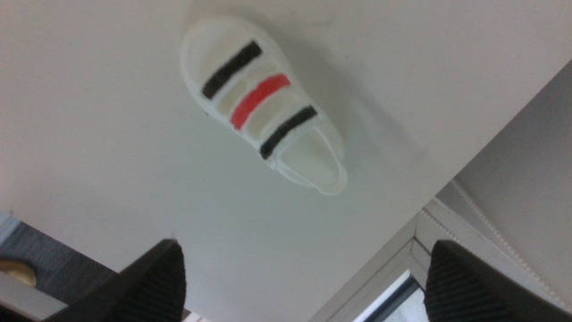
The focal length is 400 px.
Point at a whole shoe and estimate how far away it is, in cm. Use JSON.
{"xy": [260, 113], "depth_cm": 22.1}
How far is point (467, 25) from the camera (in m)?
0.262
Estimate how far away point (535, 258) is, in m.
0.372
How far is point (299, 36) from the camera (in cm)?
24.1
